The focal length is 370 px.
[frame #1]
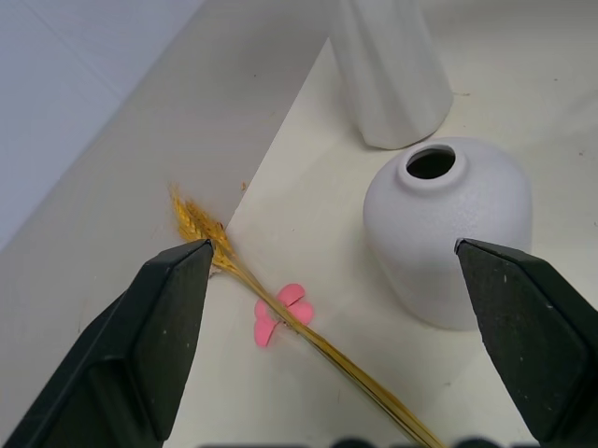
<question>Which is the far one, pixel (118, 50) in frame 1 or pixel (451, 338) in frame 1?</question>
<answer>Pixel (118, 50) in frame 1.</answer>
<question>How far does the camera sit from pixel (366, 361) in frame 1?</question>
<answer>Around 20.8 centimeters.</answer>
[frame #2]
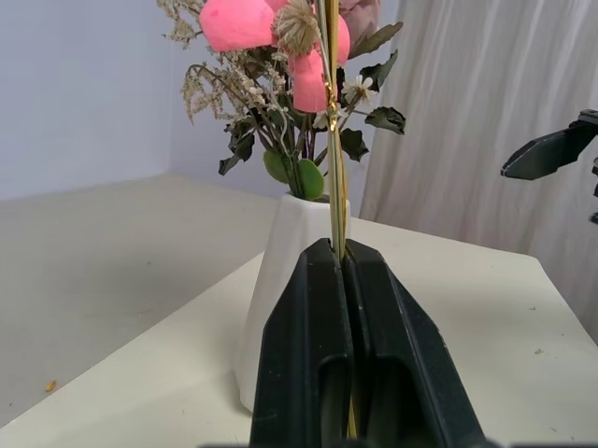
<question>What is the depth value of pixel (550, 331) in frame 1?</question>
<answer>I'd say 6.6 centimeters.</answer>
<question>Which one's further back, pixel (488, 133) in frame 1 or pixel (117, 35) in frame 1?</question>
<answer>My answer is pixel (117, 35) in frame 1.</answer>
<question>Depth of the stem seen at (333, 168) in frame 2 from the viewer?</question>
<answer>It's 8.3 centimeters away.</answer>
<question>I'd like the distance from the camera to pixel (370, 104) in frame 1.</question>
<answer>It's about 26.0 centimeters away.</answer>
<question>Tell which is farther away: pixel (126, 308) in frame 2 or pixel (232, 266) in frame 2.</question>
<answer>It's pixel (232, 266) in frame 2.</answer>
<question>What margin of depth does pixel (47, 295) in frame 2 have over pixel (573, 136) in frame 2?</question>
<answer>Estimated 9.6 centimeters.</answer>
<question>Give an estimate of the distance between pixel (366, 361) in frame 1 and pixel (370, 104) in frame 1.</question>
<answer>Best guess: 17.2 centimeters.</answer>
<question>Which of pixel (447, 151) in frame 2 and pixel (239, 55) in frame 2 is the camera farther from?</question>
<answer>Pixel (447, 151) in frame 2 sits farther back.</answer>
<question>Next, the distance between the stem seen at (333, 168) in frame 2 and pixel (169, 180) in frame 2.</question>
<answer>Just about 81.4 centimeters.</answer>
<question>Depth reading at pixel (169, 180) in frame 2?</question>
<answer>Its depth is about 83.5 centimeters.</answer>
